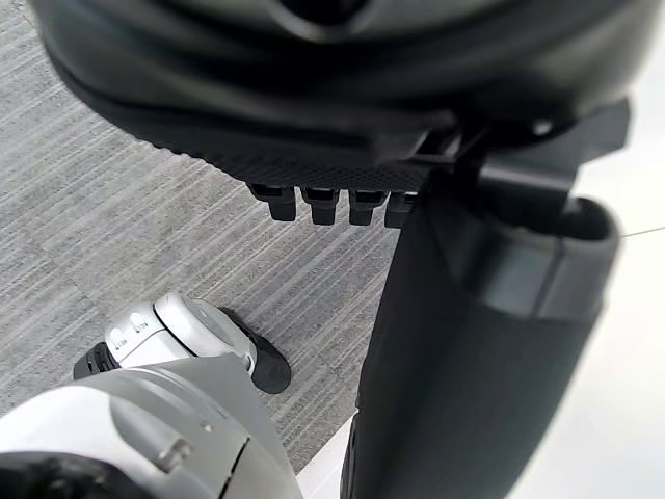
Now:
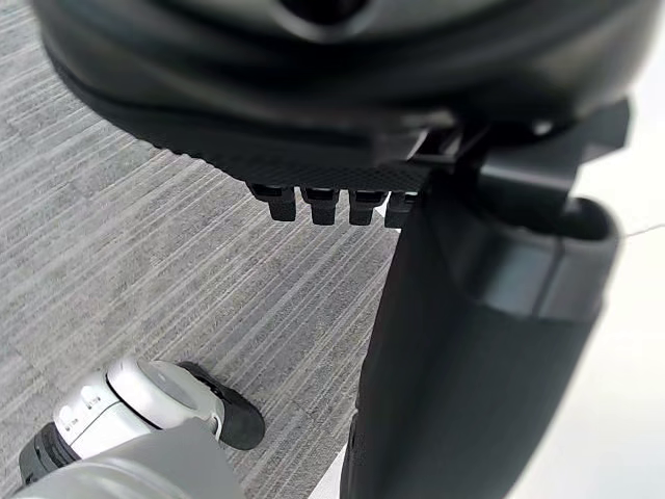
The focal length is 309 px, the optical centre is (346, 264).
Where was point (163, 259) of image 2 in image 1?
[206, 208]
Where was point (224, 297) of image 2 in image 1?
[261, 251]
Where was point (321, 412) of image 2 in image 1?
[345, 369]
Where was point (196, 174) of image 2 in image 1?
hidden
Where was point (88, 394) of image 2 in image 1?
[137, 320]
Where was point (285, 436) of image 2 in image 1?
[309, 386]
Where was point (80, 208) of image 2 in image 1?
[131, 152]
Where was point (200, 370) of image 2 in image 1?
[235, 316]
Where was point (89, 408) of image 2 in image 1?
[138, 331]
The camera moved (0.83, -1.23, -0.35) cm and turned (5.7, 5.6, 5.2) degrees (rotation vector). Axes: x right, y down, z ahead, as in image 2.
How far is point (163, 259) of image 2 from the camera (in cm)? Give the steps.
Match in image 1: (206, 208)
Lens distortion: small
With the camera's turn undone = (206, 208) rotated by (-5.7, -5.6, -5.2) degrees = (166, 252)
Parallax in y = 252 - 259 = -7 px, too small to triangulate
Depth by eye ~ 57.3 cm
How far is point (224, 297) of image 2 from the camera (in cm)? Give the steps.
Match in image 1: (261, 251)
Lens distortion: small
With the camera's turn undone = (261, 251) rotated by (-5.7, -5.6, -5.2) degrees = (228, 291)
Parallax in y = 291 - 297 = -6 px, too small to triangulate
Depth by eye ~ 58.9 cm
